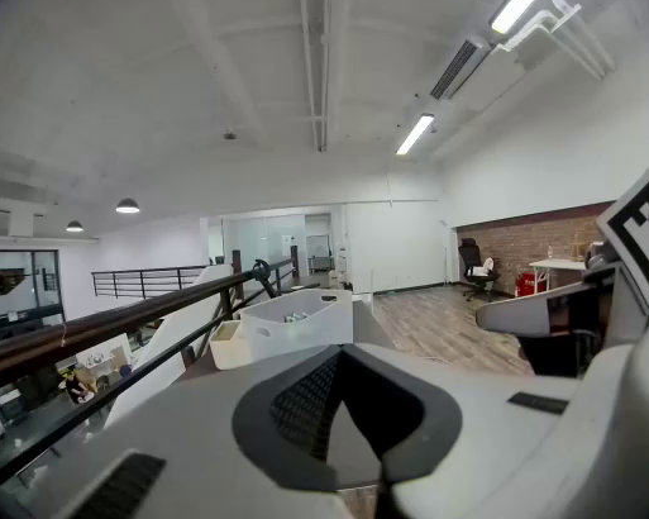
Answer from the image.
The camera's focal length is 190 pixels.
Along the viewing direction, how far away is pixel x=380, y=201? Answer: approximately 4057 millimeters
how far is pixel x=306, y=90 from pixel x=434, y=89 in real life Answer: approximately 1850 millimeters
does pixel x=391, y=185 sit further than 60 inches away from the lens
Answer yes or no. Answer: yes
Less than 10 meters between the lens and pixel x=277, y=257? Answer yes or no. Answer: yes
